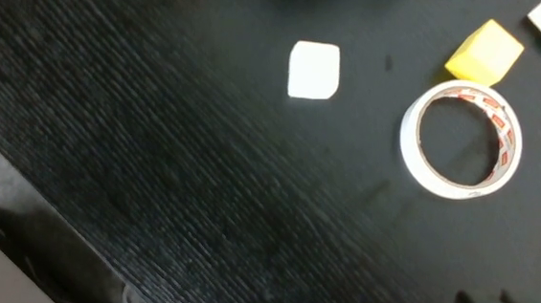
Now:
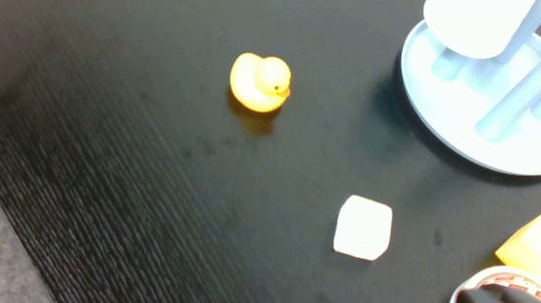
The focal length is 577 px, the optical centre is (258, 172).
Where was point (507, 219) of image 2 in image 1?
[456, 27]
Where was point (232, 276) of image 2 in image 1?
[197, 140]
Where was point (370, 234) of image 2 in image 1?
[320, 76]
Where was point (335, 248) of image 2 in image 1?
[290, 95]
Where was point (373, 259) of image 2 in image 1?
[328, 98]
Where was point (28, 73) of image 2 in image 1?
out of view
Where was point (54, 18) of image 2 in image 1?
out of view
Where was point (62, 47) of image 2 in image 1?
out of view
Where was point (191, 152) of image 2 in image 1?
[132, 22]
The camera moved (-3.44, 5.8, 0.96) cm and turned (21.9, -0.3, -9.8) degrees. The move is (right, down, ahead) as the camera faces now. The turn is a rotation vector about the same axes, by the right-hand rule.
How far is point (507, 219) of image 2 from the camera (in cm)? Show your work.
Same point in image 1: (456, 27)
Lens distortion: small
With the camera's turn undone = (456, 27) rotated by (-21.9, 0.3, 9.8) degrees = (460, 286)
Shift in y = 286 - 219 = 67 px
Pixels from centre = 286 - 172 = 114 px
Depth = (focal length × move down - pixels from centre × move ahead) / shift = (577 × 5.8 - 114 × 0.96) / 67 = (3346.6 - 109.44) / 67 = 3237.16 / 67 = 48.3 cm
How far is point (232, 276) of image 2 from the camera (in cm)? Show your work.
Same point in image 1: (197, 140)
Lens distortion: small
With the camera's turn undone = (197, 140) rotated by (-21.9, 0.3, 9.8) degrees = (184, 356)
Shift in y = 356 - 276 = 80 px
Pixels from centre = 356 - 172 = 184 px
Depth = (focal length × move down - pixels from centre × move ahead) / shift = (577 × 5.8 - 184 × 0.96) / 80 = (3346.6 - 176.64) / 80 = 3169.96 / 80 = 39.6 cm
